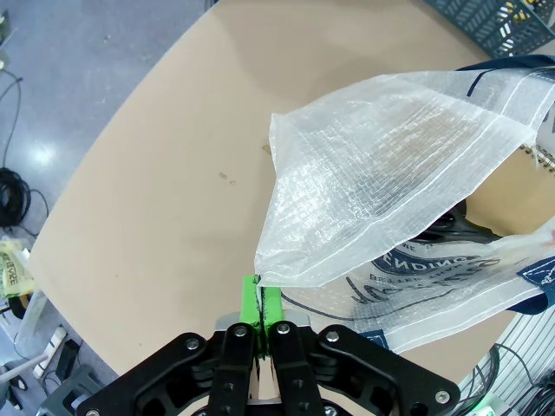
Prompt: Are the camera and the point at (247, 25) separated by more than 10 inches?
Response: yes

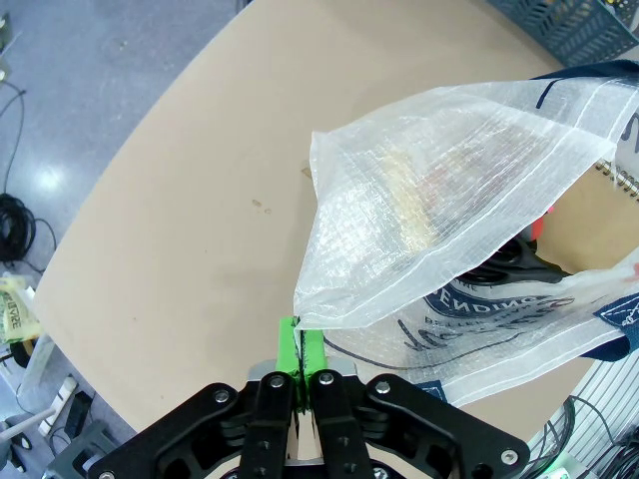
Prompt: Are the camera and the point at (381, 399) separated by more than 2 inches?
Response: yes

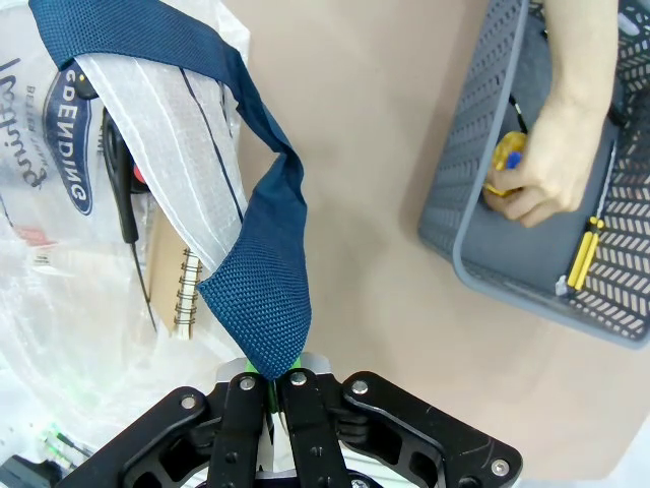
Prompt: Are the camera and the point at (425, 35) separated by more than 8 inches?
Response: yes

